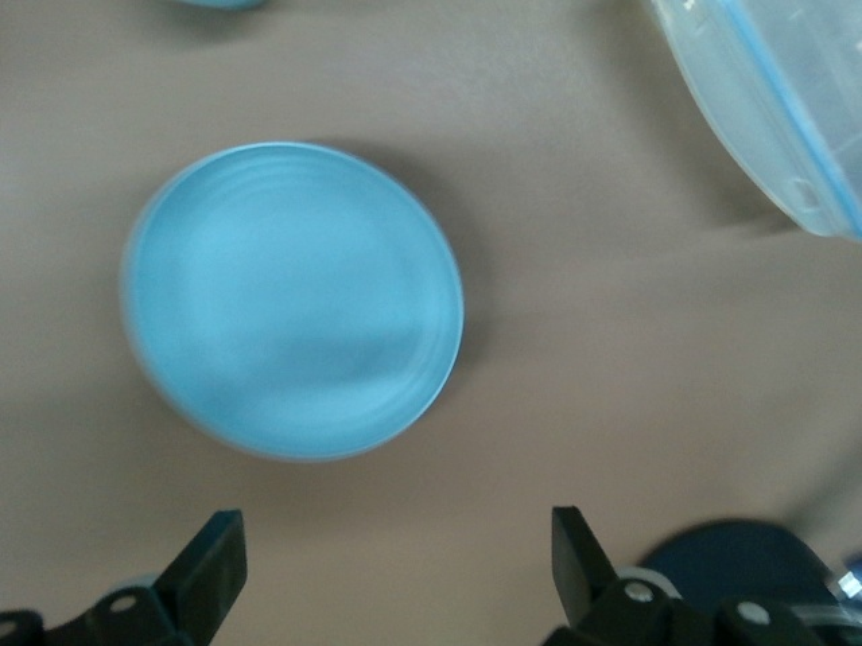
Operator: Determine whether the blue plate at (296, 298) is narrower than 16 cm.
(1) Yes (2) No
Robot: 2
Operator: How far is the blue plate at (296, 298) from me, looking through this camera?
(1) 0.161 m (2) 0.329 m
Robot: 2
